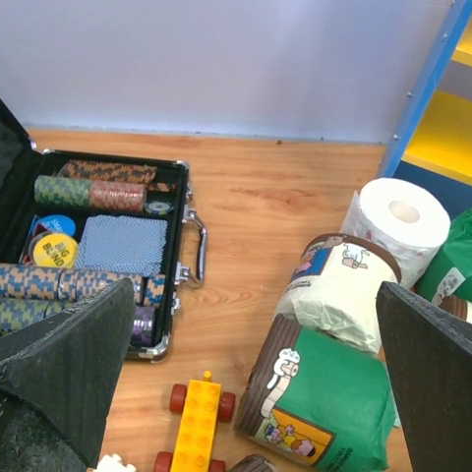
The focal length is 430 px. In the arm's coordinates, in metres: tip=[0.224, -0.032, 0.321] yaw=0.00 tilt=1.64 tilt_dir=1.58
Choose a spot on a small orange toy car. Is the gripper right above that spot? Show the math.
Small orange toy car: at (197, 423)
Spot straight below the gripper: below the picture
Gap right in the picture ≈ -0.018 m
Gap up in the picture ≈ 0.052 m
Picture right, in the arm's axes = (cos(yaw), sin(yaw)) = (cos(0.00), sin(0.00)) = (1.000, 0.000)
Picture up, in the arm's axes = (-sin(yaw), cos(yaw)) = (0.000, 1.000)
Move = gap right · picture right + gap up · picture up = -0.018 · (1.000, 0.000) + 0.052 · (0.000, 1.000) = (-0.018, 0.052) m
Goal = tip + move = (0.224, -0.032) + (-0.018, 0.052) = (0.206, 0.020) m
Distance to move = √((-0.018)² + 0.052²) = 0.055 m
Lined up (within 0.02 m)? 0.055 ≥ 0.02, so no
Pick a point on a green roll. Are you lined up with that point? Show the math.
Green roll: at (322, 403)
Spot straight below the gripper: below the picture
Gap right in the picture ≈ 0.082 m
Gap up in the picture ≈ 0.049 m
Picture right, in the arm's axes = (cos(yaw), sin(yaw)) = (cos(0.00), sin(0.00)) = (1.000, 0.000)
Picture up, in the arm's axes = (-sin(yaw), cos(yaw)) = (0.000, 1.000)
Move = gap right · picture right + gap up · picture up = 0.082 · (1.000, 0.000) + 0.049 · (0.000, 1.000) = (0.082, 0.049) m
Goal = tip + move = (0.224, -0.032) + (0.082, 0.049) = (0.306, 0.017) m
Distance to move = √(0.082² + 0.049²) = 0.096 m
Lined up (within 0.02 m)? 0.096 ≥ 0.02, so no
